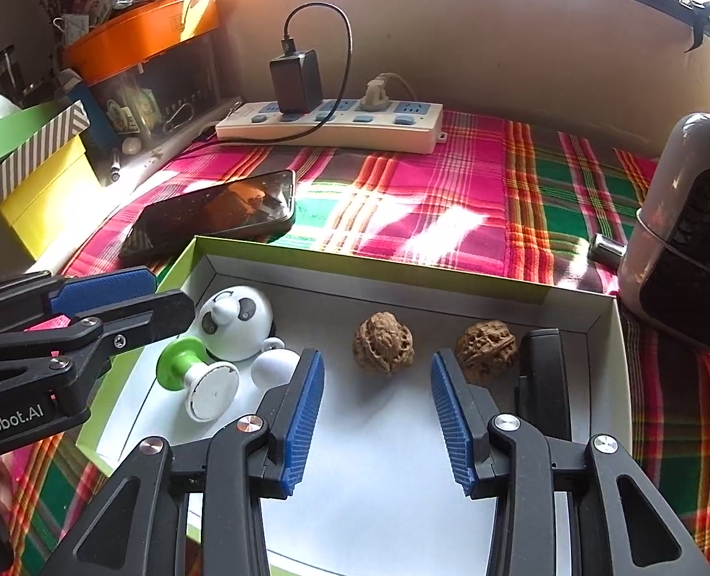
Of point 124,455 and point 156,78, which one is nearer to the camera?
point 124,455

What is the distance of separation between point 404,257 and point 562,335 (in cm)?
10.5

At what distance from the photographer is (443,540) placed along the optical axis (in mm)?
110

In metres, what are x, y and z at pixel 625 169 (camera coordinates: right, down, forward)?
(0.290, -0.125, 0.262)

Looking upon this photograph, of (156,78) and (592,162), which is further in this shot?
(156,78)

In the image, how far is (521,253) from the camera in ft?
0.662

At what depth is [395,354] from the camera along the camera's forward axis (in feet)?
0.474

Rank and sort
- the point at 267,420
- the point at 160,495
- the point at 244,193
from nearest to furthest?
the point at 160,495
the point at 267,420
the point at 244,193

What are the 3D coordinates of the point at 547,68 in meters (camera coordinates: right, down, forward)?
(0.226, -0.260, 0.293)

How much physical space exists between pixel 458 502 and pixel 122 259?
289 mm

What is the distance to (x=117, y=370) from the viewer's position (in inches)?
5.60

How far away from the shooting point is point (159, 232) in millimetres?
246

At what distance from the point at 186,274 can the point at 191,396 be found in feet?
0.277

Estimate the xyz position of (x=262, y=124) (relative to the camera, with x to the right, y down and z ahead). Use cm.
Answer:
(-10.1, -17.4, 32.5)

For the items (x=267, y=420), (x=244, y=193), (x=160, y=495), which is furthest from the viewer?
(x=244, y=193)

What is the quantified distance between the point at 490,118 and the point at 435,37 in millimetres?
126

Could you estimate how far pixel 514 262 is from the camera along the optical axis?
199mm

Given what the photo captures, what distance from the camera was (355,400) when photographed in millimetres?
156

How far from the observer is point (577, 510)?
56 millimetres

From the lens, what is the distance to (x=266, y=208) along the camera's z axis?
0.243 meters

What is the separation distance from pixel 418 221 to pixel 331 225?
0.061 m

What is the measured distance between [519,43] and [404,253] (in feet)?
1.046
